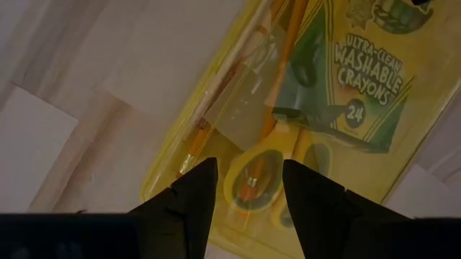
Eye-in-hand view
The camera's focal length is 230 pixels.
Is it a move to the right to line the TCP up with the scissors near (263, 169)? Yep.
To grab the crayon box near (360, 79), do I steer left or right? Looks like right.
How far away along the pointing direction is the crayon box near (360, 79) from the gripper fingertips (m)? Roughly 0.042 m ahead of the tips.
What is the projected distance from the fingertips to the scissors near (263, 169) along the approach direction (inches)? 2.0 in or so.
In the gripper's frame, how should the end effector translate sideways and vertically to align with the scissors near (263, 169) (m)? Shift 0.012 m right and 0.027 m down.
